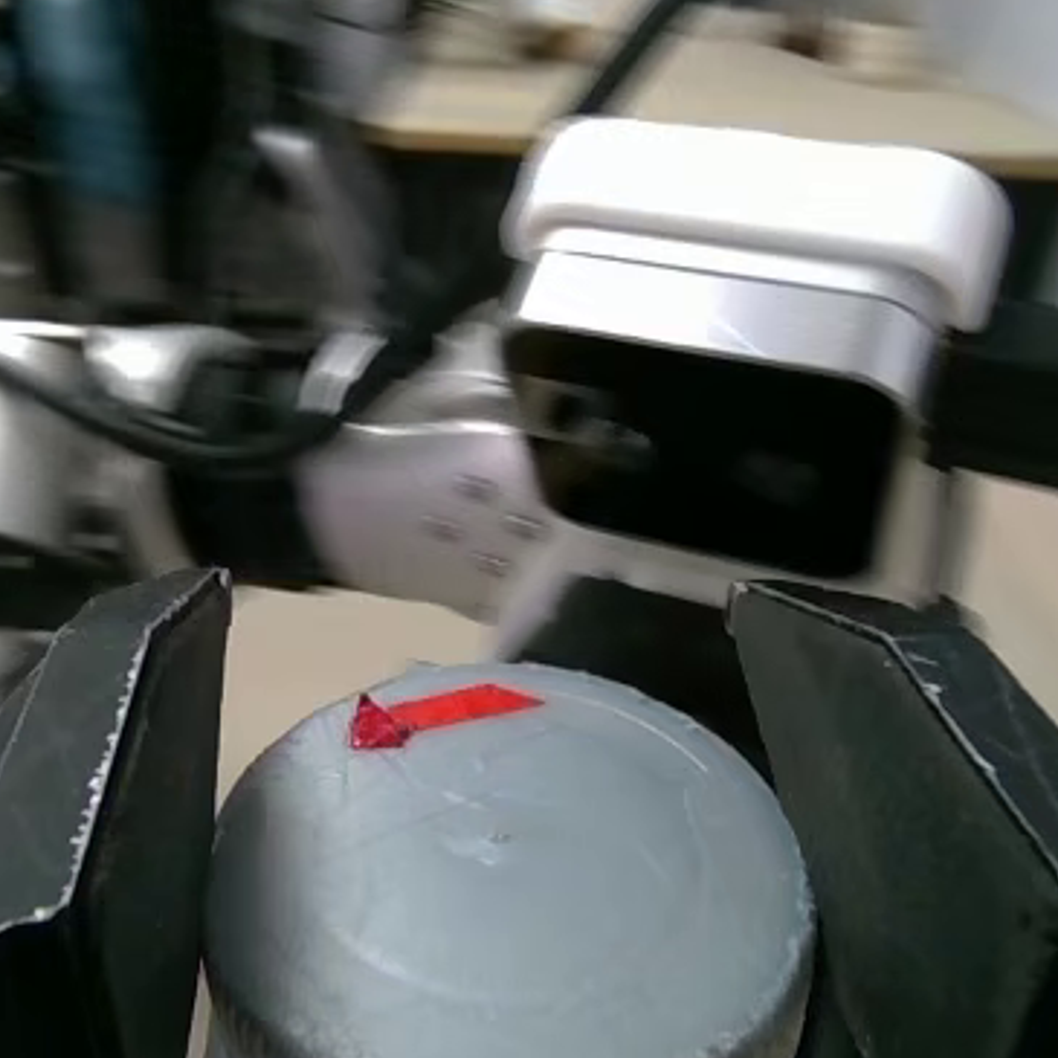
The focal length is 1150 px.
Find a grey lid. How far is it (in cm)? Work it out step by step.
Location: (537, 914)
Edges: (214, 855), (812, 929)
Apparent size = √((812 - 214)² + (929 - 855)²) = 603 px
Real size ≈ 4.3 cm
Depth = focal length × real size / apparent size = 1150 × 4.3 / 603 = 8.2 cm
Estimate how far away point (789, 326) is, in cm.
11.4
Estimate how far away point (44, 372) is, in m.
0.267
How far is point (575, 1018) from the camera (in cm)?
7.4
